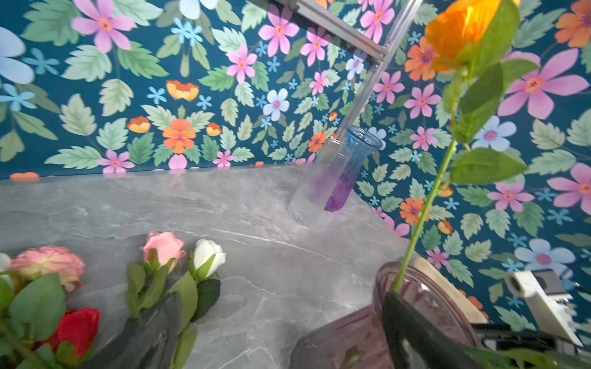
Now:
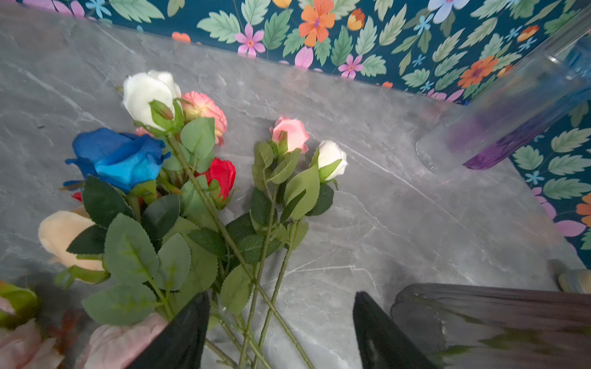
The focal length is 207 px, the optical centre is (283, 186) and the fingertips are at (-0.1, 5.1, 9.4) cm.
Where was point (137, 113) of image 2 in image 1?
out of view
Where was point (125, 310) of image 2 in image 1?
out of view
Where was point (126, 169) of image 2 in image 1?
out of view
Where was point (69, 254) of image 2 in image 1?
out of view
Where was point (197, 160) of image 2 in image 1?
[36, 328]
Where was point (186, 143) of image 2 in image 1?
[20, 314]
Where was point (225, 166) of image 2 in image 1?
[82, 315]
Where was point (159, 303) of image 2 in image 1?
out of view
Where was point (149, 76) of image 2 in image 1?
out of view
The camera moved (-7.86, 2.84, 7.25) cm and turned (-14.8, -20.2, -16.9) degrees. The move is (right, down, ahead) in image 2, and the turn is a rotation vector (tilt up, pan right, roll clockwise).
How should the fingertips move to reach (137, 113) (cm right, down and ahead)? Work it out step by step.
In image 1: out of view, so can't triangulate
Depth ≈ 19.2 cm
Right of the camera ≈ -13.6 cm
Down from the camera ≈ -6.4 cm
Offset = (right, down, depth) - fingertips = (-13.6, -6.4, 19.2) - (-0.1, 5.1, 9.4) = (-13.5, -11.5, 9.8) cm
If I closed now, would that point be between the fingertips? no
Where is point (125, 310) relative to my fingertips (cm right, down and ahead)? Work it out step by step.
In image 1: out of view, so can't triangulate
Depth ≈ 14.9 cm
Right of the camera ≈ -11.4 cm
Down from the camera ≈ 8.4 cm
Offset = (right, down, depth) - fingertips = (-11.4, 8.4, 14.9) - (-0.1, 5.1, 9.4) = (-11.3, 3.3, 5.5) cm
If I closed now, would that point be between the fingertips? no
